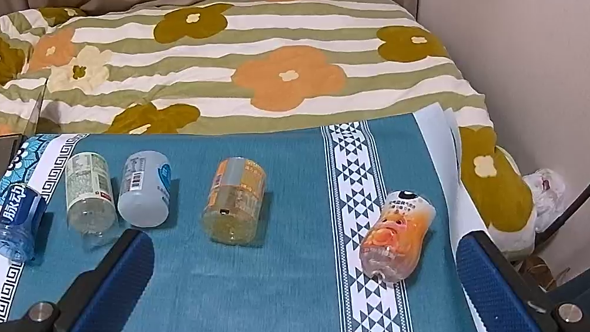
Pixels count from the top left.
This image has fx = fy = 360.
Reading the photo left to right like a line of English text, do you come to the orange-pink cup at [396, 235] before or after the photo's centre? Answer in JSON.

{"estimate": "after"}

If the blue cup at [17, 218] had been mistakenly moved to exactly where the orange-labelled cup at [234, 200] is, which way would it need to go back in the image, right or left? Answer in JSON.

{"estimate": "left"}

With only leftward moves allowed in the camera's view, which of the blue cup at [17, 218] or the grey-white cup at [146, 187] should be moved to close the gap between them? Answer in JSON.

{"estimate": "the grey-white cup"}

Which direction, right or left, would a camera pan that heads toward the grey-white cup at [146, 187]? Answer in JSON.

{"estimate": "left"}

In the picture, is moving to the orange-pink cup at [396, 235] from the centre a move towards or away from the right edge? Answer in JSON.

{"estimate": "towards"}

